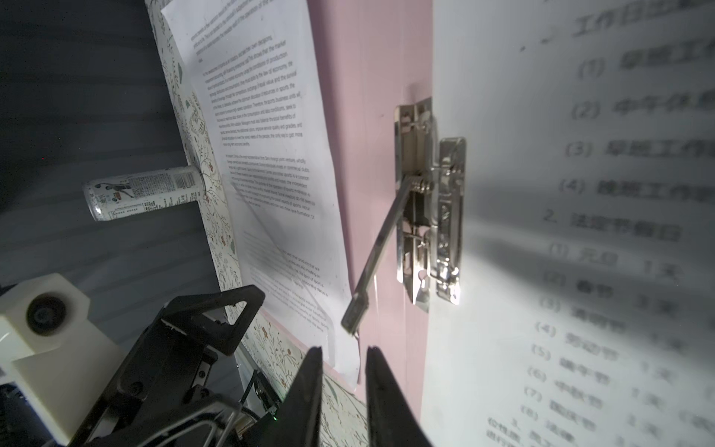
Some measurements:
* **claw tip to the metal clip distance:** 71 millimeters
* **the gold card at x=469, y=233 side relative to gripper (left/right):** No gold card visible
* **the drink can at x=147, y=193 L/R of the jaws:** Left
